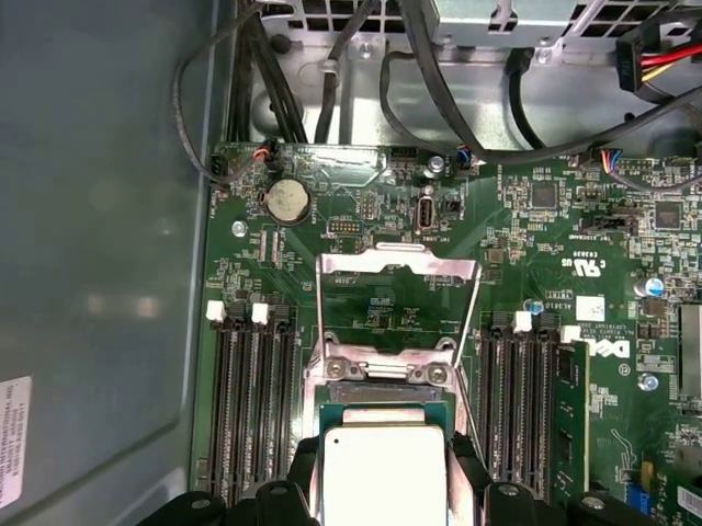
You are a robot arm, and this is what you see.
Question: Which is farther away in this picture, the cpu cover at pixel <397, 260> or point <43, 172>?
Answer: the cpu cover at pixel <397, 260>

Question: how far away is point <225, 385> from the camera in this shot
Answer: 0.203 m

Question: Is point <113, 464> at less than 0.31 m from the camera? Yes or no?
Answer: yes

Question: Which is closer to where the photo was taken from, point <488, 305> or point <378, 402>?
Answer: point <378, 402>

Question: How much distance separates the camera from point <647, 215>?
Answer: 0.205 m

